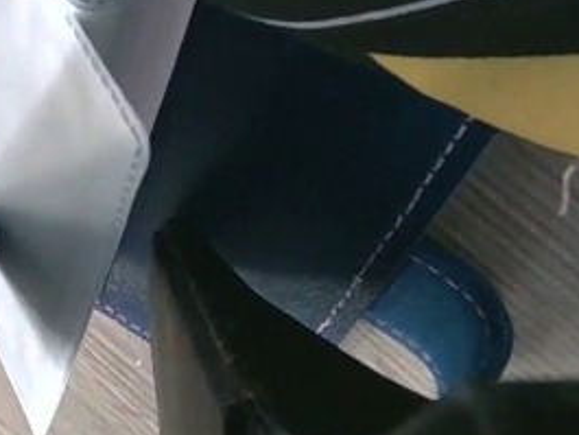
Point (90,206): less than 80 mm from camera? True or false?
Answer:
False
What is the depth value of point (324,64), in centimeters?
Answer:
11.5 cm
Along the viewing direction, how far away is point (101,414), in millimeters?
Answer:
223 mm
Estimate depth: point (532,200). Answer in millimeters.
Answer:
122 mm
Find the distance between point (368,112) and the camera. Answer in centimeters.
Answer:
11.7 cm
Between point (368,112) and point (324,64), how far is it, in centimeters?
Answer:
0.8 cm
